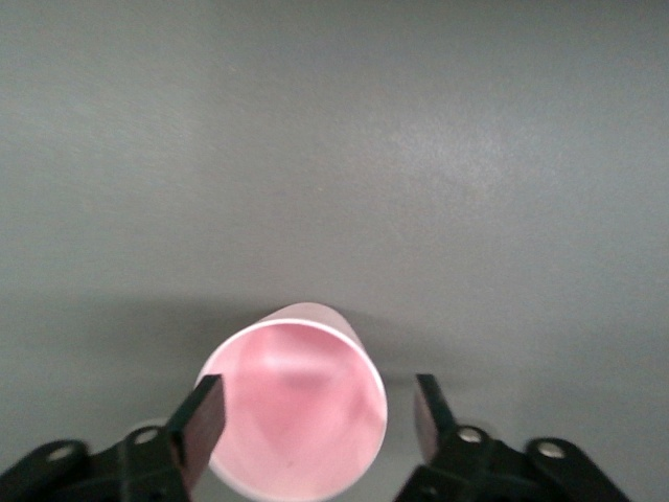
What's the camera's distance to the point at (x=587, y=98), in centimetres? about 23 centimetres
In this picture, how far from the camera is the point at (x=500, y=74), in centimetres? about 23 centimetres
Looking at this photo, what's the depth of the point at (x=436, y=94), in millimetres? about 234 millimetres
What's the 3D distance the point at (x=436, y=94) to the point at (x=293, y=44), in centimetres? about 9 centimetres
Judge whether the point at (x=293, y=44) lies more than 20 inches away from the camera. no
